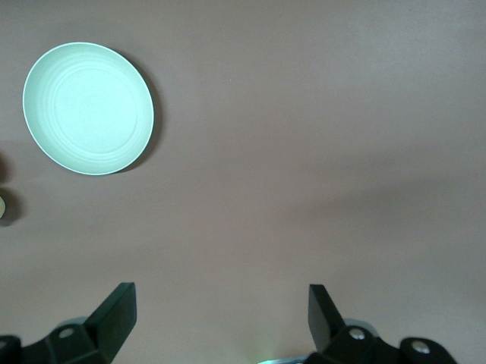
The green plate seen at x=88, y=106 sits 52.9 centimeters from the camera.
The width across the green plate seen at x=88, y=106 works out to 22.0 centimeters.
